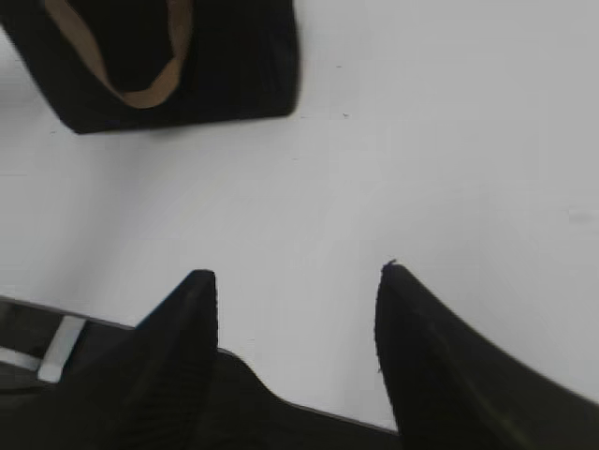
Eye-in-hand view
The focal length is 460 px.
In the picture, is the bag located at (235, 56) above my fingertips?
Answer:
Yes
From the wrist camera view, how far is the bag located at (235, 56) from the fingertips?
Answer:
Around 13.4 inches
